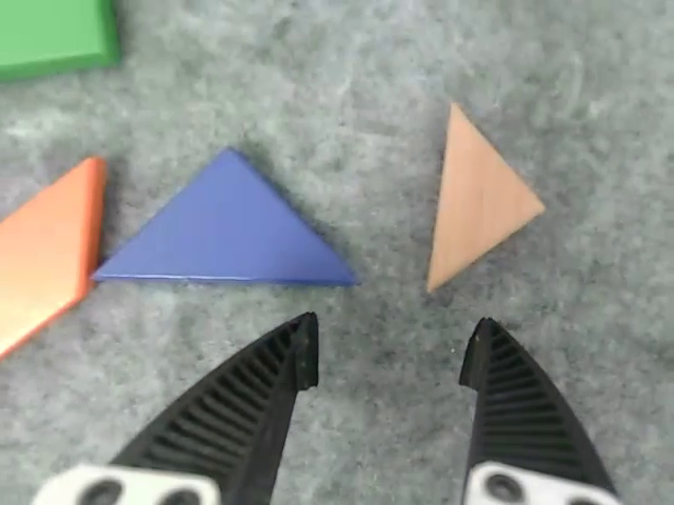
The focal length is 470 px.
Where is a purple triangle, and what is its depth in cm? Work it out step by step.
Position in the image: (226, 237)
Edges: (224, 279), (227, 149)
Apparent size = √((227 − 224)² + (279 − 149)²) = 130 px
Actual size ≈ 3.3 cm
Distance = focal length × actual size / apparent size = 470 × 3.3 / 130 = 11.9 cm
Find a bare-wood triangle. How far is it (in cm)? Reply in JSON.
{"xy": [479, 205], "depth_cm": 11.8}
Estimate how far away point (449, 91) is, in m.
0.124
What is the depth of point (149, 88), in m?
0.122
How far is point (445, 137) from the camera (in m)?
0.125
